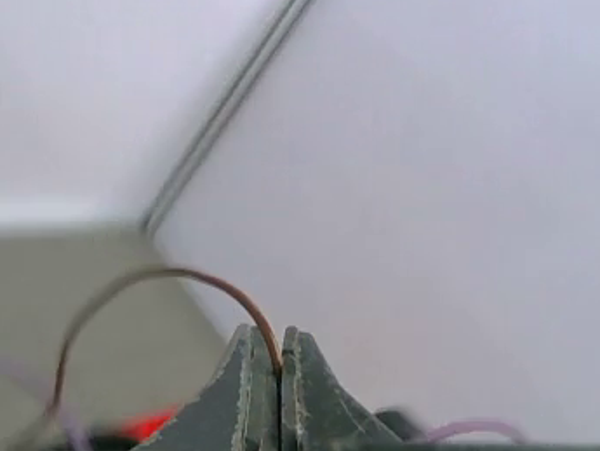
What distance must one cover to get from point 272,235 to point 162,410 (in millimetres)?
346

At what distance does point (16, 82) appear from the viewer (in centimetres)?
85.6

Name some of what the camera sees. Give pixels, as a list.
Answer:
- thin dark-brown wire (180, 272)

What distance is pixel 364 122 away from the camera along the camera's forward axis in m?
1.006

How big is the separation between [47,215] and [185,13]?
364 mm

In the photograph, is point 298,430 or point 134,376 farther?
point 134,376

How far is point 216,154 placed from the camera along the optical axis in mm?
1158

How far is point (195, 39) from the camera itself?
0.997m

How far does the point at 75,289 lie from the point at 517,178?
61.1 centimetres

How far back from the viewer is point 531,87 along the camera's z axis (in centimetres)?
87.4

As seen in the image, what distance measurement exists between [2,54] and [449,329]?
67.4 cm

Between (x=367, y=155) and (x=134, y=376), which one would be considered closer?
(x=134, y=376)

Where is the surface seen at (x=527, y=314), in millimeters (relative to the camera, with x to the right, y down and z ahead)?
(295, 115, 884)

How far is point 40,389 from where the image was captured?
0.778 m

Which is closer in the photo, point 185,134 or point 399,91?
point 399,91

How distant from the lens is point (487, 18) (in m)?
0.902

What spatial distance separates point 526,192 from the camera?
2.893 feet

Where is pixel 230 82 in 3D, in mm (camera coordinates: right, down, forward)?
(-114, -231, 1120)
